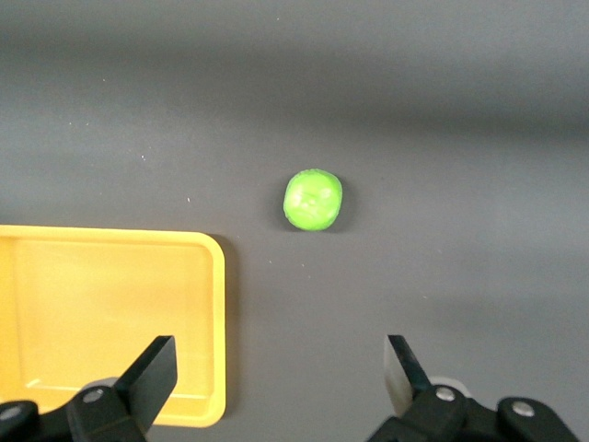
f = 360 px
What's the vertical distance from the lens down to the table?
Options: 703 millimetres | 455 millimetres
455 millimetres
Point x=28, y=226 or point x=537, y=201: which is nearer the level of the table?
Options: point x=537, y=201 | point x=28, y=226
point x=537, y=201
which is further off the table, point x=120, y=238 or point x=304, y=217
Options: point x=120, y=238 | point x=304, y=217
point x=304, y=217
